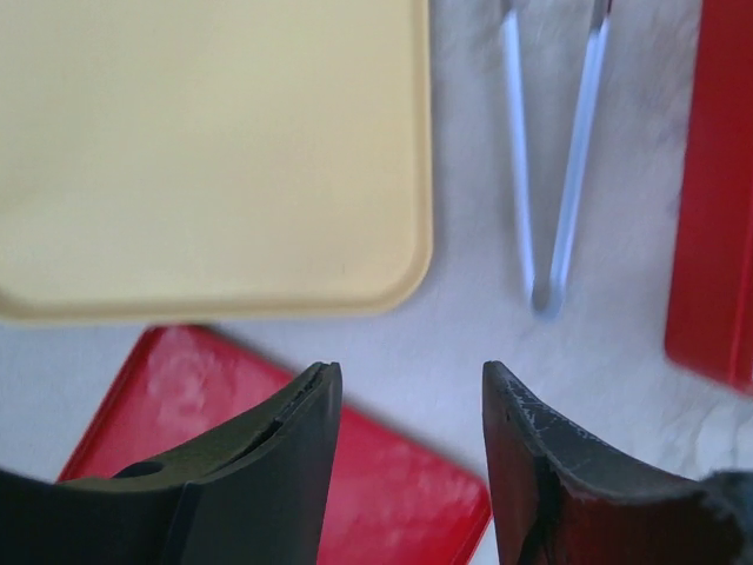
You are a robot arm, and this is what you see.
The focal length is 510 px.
If the camera turned toward the yellow tray at pixel x=181, y=141 and badly overshot, from which edge of the view would the yellow tray at pixel x=181, y=141 leave, right or left? right
Suppose a camera move to centre the red box at pixel x=750, y=26 is too large. Which side of centre will the red box at pixel x=750, y=26 end up on, left or right? left
Left or right: which direction should I push the red box at pixel x=750, y=26 to widen its gap from the photo's centre line? right
